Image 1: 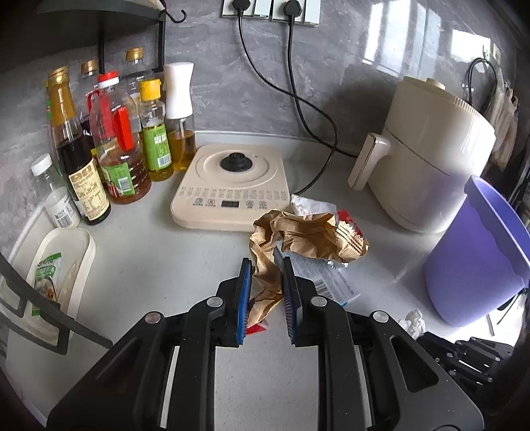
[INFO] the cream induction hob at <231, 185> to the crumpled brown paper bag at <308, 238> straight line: 20.5 centimeters.
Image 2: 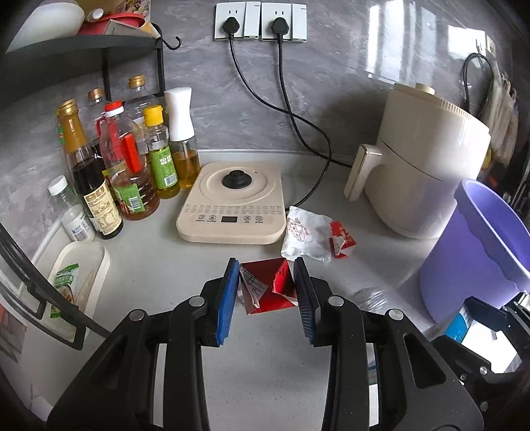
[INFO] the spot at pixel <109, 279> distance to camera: 23.0 centimeters.
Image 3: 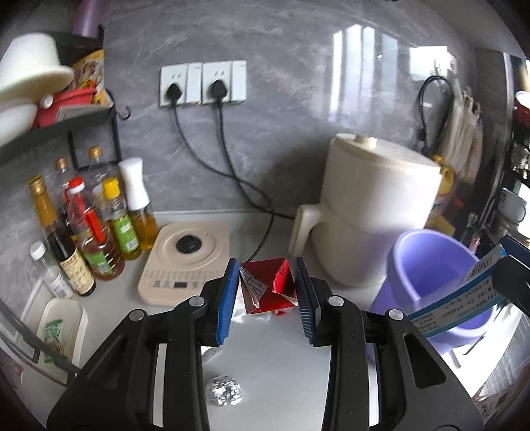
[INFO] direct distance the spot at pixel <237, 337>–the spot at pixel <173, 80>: 46.9 centimeters.
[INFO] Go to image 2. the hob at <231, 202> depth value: 33.3 centimeters.
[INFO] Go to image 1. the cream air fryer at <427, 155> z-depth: 22.4 centimeters.
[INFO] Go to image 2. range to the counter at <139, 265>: 25.7 centimeters.
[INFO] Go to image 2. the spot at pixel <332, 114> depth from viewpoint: 38.6 centimeters.
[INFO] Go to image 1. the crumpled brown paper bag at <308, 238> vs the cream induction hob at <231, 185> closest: The crumpled brown paper bag.
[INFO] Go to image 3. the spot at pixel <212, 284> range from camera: 9.3 centimeters.
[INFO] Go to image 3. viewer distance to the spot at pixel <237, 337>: 26.6 centimeters.
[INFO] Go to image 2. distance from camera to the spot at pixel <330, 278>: 25.7 centimeters.
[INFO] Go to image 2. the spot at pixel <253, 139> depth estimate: 42.8 centimeters.
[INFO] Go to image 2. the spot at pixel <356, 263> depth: 27.6 centimeters.
